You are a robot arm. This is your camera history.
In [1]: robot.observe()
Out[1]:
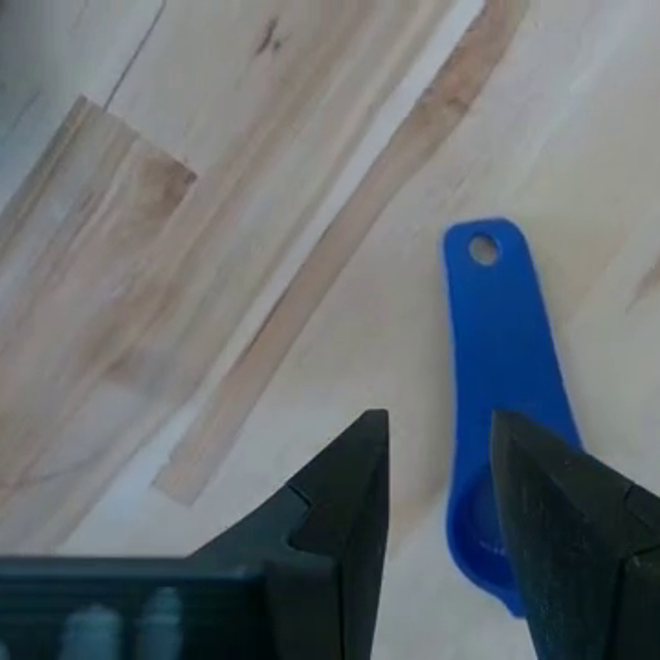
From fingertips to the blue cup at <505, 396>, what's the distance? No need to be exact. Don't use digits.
Ninety-one millimetres

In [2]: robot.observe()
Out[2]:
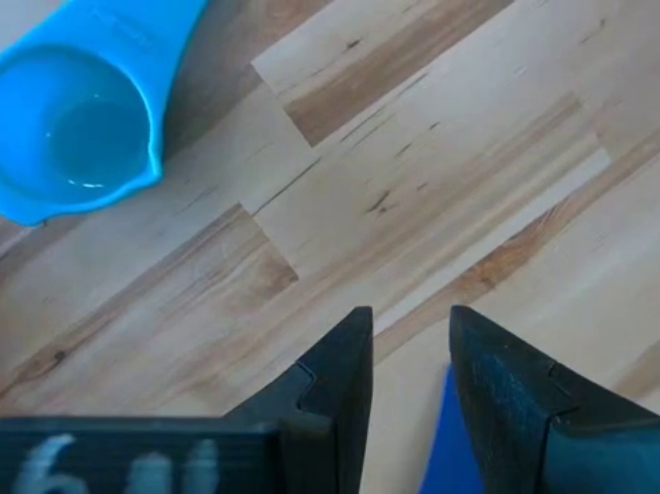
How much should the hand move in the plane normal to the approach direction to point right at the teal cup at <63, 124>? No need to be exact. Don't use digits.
Left: one hundred thirty-seven millimetres, up: forty-three millimetres

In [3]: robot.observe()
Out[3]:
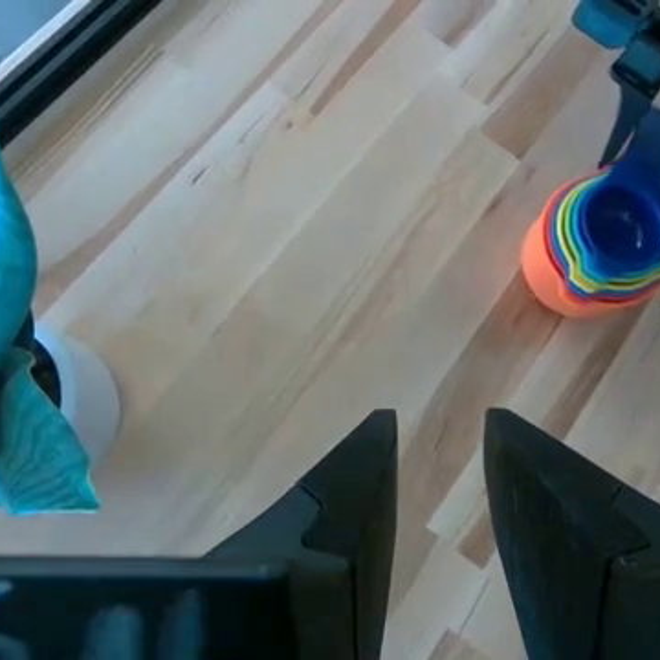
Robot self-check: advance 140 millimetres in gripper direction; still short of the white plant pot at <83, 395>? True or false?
True

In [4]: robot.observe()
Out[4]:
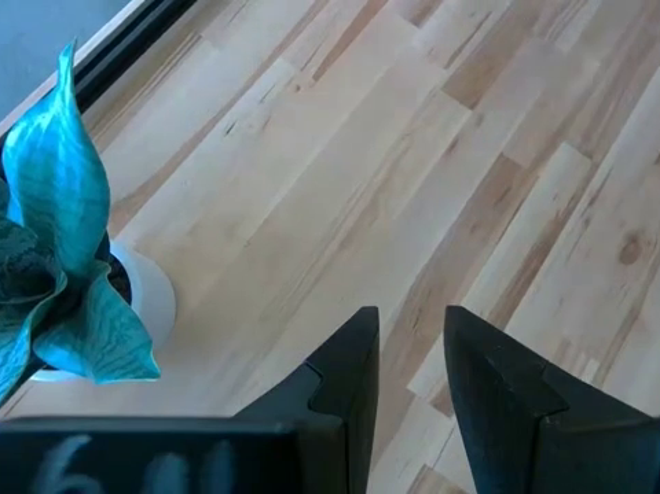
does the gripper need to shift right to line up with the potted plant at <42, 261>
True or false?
False

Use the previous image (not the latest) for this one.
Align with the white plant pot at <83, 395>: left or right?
Left

